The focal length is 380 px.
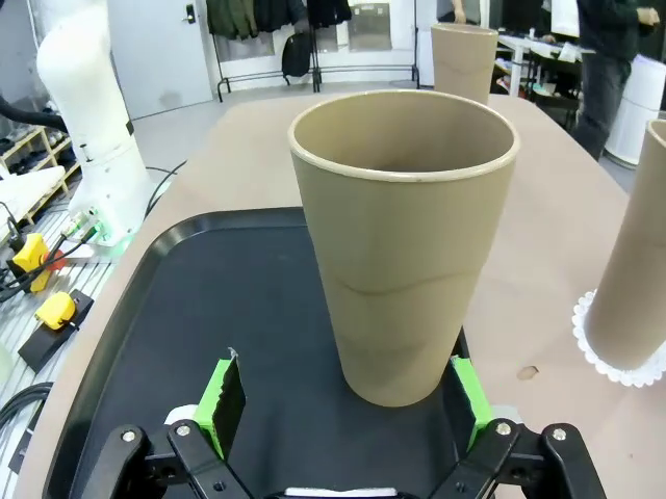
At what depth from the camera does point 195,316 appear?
27.9cm

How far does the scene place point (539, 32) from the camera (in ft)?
8.06

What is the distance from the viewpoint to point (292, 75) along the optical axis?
336.9cm

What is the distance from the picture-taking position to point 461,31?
1.174 ft

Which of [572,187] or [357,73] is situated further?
[357,73]

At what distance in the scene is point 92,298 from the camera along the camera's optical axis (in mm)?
493

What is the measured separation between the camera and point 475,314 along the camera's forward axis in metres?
0.26

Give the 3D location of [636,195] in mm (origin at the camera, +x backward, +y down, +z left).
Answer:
(-163, -38, -172)

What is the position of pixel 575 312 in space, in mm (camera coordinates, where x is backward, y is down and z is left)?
(-253, 40, -190)

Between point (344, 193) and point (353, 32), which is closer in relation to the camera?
point (344, 193)

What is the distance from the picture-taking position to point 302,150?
11.8cm

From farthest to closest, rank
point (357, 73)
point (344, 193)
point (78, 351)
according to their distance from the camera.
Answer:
point (357, 73) > point (78, 351) > point (344, 193)

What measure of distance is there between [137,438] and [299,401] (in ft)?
0.47

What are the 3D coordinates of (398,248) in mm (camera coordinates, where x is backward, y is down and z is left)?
(-119, -4, -20)

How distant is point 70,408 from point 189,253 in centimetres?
17.8

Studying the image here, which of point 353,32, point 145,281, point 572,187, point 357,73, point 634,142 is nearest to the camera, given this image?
point 145,281

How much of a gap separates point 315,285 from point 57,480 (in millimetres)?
242

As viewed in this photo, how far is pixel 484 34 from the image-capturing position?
352 mm

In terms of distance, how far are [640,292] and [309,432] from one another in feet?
0.71

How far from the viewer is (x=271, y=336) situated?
260 mm

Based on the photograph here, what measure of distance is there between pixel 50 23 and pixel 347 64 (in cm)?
360.0

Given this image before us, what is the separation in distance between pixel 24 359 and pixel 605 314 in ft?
2.22
